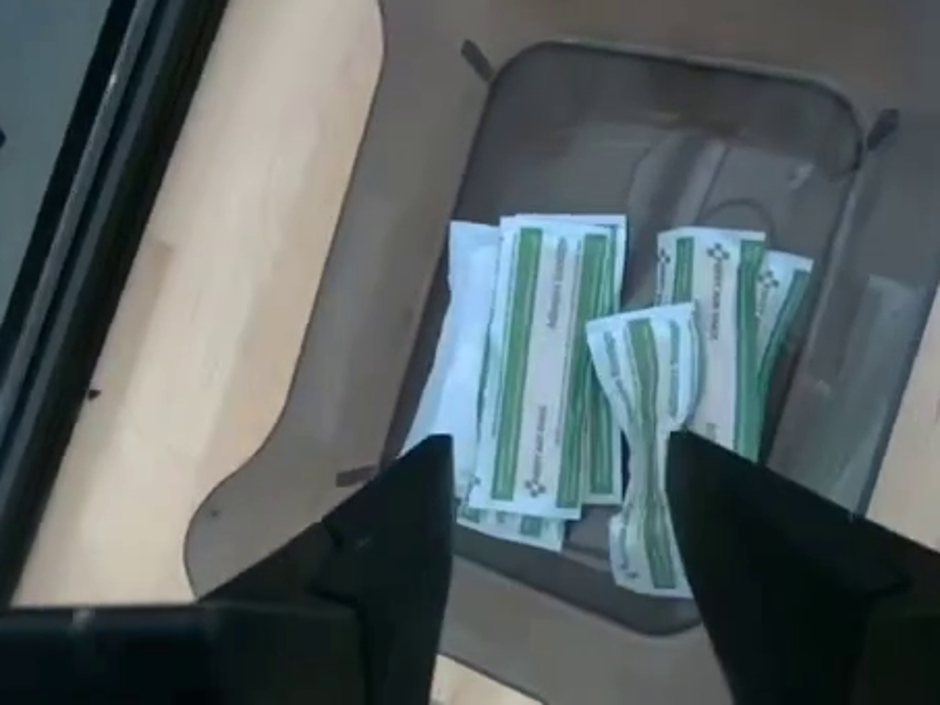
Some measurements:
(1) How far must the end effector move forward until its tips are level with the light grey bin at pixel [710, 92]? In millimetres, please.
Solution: The forward distance from the fingertips along the gripper's pointing direction to the light grey bin at pixel [710, 92] is 122 millimetres.
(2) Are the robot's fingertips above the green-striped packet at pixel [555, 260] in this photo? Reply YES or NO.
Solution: NO.
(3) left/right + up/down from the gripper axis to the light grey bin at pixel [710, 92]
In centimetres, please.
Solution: The sideways and vertical offset from the gripper's axis to the light grey bin at pixel [710, 92] is 5.6 centimetres right and 5.6 centimetres up.
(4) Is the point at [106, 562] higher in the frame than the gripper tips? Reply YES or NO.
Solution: NO.
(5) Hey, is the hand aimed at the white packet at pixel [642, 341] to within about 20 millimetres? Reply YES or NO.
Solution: NO
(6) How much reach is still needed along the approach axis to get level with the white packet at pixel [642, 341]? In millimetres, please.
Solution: The along-axis distance from the fingertips to the white packet at pixel [642, 341] works out to 88 millimetres.
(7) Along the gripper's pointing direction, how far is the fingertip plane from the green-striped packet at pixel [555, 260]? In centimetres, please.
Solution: The forward distance from the fingertips along the gripper's pointing direction to the green-striped packet at pixel [555, 260] is 10.5 centimetres.
